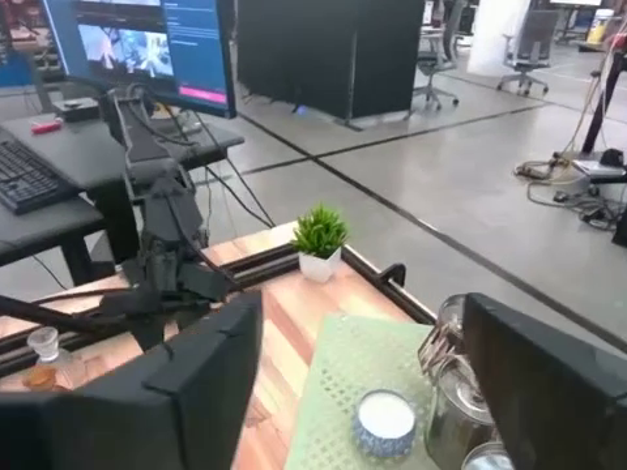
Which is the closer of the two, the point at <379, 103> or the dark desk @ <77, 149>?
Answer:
The dark desk @ <77, 149>.
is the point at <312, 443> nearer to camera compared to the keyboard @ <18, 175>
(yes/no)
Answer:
Yes.
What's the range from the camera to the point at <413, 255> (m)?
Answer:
Around 2.526m.
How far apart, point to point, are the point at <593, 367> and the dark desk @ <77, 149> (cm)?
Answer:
Around 126.8cm.
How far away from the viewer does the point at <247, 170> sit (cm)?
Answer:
Around 360.7cm.
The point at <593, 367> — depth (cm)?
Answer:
Around 6.6cm.
